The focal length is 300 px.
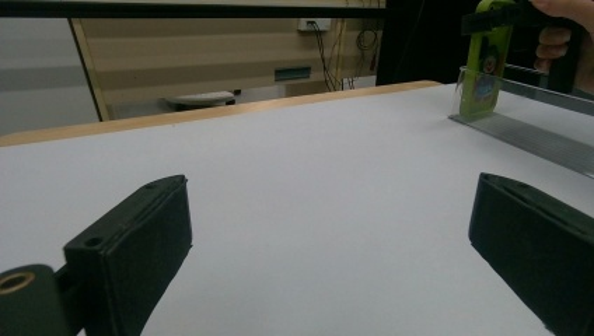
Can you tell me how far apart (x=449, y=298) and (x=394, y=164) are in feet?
0.530

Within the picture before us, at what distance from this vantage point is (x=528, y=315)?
6.75 inches

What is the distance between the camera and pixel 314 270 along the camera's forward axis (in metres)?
0.192

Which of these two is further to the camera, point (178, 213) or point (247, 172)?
point (247, 172)

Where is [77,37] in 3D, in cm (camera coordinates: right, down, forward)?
(-79.9, -47.6, 109.7)

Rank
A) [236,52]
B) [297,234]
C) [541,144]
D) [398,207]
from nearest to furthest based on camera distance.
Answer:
[297,234], [398,207], [541,144], [236,52]

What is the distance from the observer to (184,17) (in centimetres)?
96.6

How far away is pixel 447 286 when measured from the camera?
18.6 centimetres

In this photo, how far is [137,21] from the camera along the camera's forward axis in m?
1.165

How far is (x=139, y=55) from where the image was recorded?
1226 mm

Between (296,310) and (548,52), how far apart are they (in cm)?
40.3

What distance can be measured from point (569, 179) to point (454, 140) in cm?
11.8

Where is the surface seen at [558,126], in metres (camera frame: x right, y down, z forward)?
(0.292, -0.046, 0.336)

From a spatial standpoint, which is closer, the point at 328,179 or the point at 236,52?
the point at 328,179

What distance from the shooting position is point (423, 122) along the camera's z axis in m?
0.430

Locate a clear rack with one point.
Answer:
(533, 132)

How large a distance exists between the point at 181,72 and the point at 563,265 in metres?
1.458

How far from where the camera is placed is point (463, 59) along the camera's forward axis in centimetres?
119.9
